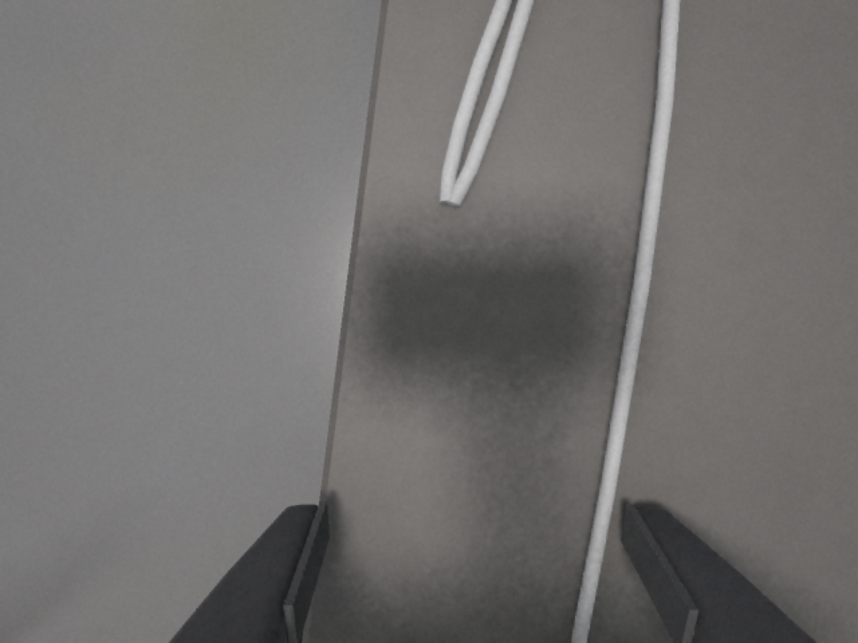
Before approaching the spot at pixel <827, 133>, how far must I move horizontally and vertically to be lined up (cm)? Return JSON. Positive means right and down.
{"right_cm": 7.2, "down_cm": -8.1}
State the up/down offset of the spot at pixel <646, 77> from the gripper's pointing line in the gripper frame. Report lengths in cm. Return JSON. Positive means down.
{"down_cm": -9.2}
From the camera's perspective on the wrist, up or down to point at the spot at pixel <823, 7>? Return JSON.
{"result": "up"}
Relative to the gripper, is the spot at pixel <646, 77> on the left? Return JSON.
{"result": false}
